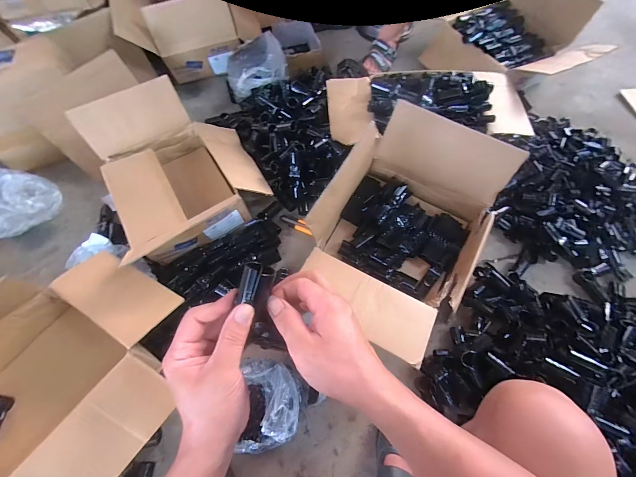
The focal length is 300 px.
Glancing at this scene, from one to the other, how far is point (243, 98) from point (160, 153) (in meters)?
0.363

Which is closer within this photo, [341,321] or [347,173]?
[341,321]

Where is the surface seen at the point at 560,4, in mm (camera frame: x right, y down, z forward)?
(857, -828, 1059)

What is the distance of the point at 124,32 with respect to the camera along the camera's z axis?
1001 millimetres

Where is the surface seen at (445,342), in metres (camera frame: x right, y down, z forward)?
(0.309, 0.252, 0.729)

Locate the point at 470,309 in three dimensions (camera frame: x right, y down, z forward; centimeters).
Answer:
(38.2, 17.8, 74.9)

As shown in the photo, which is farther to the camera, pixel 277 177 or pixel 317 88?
pixel 317 88

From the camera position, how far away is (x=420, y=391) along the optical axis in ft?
2.201

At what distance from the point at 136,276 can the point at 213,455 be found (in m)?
0.499

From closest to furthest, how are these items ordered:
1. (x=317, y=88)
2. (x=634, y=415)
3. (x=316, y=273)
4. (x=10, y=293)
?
(x=316, y=273) < (x=634, y=415) < (x=10, y=293) < (x=317, y=88)

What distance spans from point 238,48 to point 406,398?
120.4cm

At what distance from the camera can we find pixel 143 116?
2.755 feet

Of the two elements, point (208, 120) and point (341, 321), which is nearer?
point (341, 321)

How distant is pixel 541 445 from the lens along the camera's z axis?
0.973ft

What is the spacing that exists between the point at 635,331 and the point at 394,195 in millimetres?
571

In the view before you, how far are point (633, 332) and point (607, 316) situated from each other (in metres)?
0.061

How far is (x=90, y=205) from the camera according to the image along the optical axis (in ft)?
2.973

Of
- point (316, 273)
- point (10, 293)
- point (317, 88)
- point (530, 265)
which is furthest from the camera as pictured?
point (317, 88)

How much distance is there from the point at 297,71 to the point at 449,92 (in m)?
0.562

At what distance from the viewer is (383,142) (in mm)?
749

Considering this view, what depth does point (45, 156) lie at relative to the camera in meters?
0.940

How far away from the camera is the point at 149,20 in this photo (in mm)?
1011

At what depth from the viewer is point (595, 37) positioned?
1.510 metres
